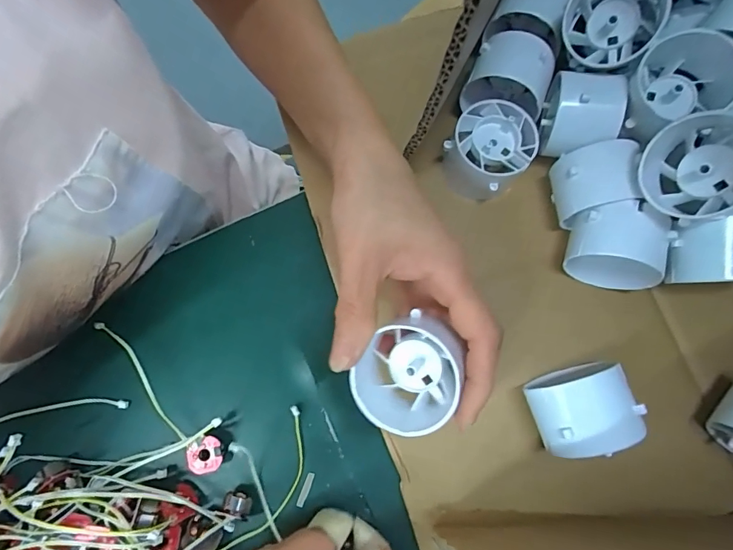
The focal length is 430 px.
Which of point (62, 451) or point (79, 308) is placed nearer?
point (79, 308)

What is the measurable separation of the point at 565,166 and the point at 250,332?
0.702 ft

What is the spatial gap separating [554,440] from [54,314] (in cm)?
25.2

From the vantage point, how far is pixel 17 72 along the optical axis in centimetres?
13.2

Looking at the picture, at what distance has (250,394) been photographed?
26.4 centimetres

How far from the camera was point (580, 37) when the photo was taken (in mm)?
254

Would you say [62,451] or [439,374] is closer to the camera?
[439,374]

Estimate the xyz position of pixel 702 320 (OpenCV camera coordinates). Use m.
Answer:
(0.205, 0.028, 0.262)

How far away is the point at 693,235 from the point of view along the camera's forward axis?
0.231 m

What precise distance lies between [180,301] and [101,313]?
0.046 metres

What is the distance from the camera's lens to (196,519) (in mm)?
239

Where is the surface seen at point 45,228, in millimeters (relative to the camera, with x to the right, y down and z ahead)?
(-129, -19, 172)

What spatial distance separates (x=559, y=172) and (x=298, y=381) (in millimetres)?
197

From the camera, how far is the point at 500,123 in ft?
0.830

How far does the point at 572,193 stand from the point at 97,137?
231mm

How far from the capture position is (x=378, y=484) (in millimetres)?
249

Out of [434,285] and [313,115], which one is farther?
[313,115]

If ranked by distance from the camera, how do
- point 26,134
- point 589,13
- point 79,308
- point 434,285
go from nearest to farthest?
point 26,134 < point 434,285 < point 79,308 < point 589,13

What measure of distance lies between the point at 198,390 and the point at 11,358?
0.312 ft

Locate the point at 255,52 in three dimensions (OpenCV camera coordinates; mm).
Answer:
(-65, -130, 252)

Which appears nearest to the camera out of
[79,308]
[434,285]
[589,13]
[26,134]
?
[26,134]

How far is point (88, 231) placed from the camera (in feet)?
0.624

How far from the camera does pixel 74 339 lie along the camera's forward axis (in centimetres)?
26.3
